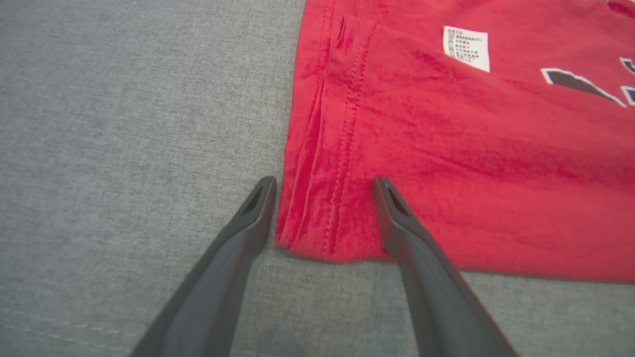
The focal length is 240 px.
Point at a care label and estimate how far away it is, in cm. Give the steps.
Location: (466, 41)
Opposite edges: (443, 44), (488, 52)
Apparent size = √((488 - 443)² + (52 - 44)²) = 46 px
Physical size ≈ 2.6 cm
Distance = focal length × physical size / apparent size = 240 × 2.6 / 46 = 13.6 cm
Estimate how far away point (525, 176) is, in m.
0.112
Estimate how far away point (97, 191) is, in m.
0.095
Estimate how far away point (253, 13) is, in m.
0.144
